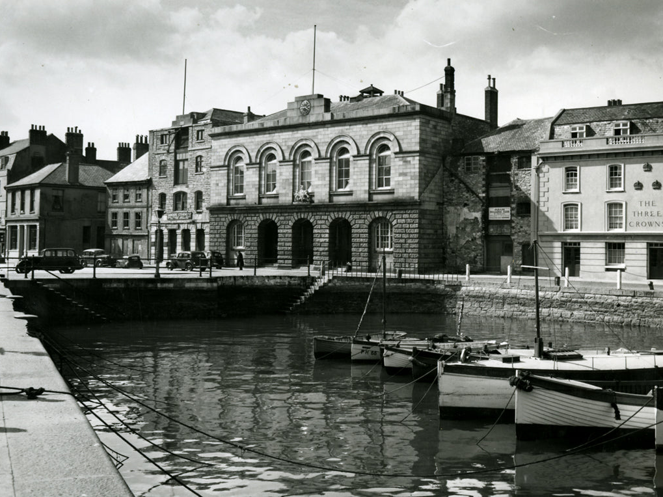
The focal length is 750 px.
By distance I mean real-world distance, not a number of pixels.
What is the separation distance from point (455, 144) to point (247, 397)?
102ft

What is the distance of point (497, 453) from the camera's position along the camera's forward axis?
13196mm

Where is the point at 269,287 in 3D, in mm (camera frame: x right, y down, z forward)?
(-3069, 1954, 37452)

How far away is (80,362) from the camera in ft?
71.3

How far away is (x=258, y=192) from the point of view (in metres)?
50.3

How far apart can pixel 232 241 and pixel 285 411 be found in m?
36.6

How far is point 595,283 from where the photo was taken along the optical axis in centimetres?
3410

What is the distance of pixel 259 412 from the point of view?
51.5 ft

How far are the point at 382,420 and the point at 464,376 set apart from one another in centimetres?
189

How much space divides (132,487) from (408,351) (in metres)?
10.7

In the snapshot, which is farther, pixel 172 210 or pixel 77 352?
pixel 172 210

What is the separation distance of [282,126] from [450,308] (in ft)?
61.5

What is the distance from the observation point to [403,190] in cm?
4393

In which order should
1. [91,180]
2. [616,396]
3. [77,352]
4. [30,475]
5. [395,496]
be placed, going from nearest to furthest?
[30,475] → [395,496] → [616,396] → [77,352] → [91,180]

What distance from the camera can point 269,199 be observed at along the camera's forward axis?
4982 cm

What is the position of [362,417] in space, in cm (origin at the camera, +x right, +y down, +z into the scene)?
(63, 349, 1556)

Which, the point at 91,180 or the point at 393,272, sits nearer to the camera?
the point at 393,272

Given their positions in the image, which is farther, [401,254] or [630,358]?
[401,254]

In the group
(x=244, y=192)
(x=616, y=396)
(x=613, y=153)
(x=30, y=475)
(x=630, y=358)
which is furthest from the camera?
(x=244, y=192)

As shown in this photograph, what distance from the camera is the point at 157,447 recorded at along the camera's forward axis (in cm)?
1287

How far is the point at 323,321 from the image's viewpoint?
34.1m

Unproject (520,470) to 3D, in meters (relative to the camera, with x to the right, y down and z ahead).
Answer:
(3.08, 3.60, 12.30)

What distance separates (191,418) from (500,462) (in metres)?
6.17
